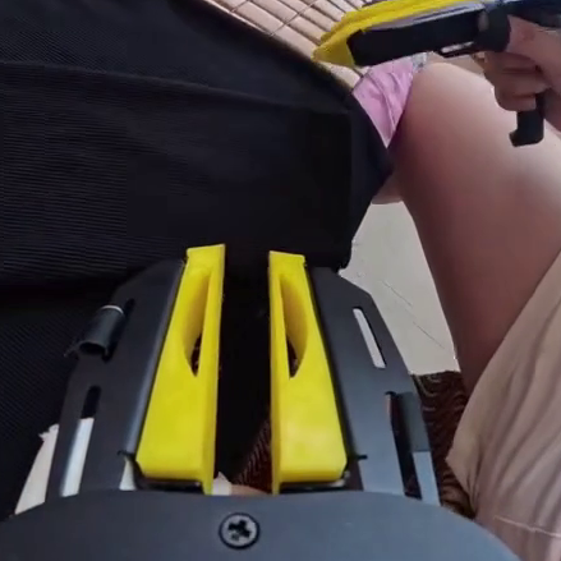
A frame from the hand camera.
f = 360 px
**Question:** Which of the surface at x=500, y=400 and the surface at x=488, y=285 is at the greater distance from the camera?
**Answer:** the surface at x=488, y=285

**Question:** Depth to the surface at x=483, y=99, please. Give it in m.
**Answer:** roughly 0.319 m

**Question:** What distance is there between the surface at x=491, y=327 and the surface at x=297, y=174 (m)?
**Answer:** roughly 0.214 m

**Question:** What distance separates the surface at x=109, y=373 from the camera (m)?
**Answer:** roughly 0.075 m

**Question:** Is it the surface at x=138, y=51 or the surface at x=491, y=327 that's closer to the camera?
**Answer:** the surface at x=138, y=51

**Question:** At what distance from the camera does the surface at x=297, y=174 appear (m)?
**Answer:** roughly 0.240 m

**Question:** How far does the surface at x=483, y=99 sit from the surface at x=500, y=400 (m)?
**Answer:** roughly 0.296 m

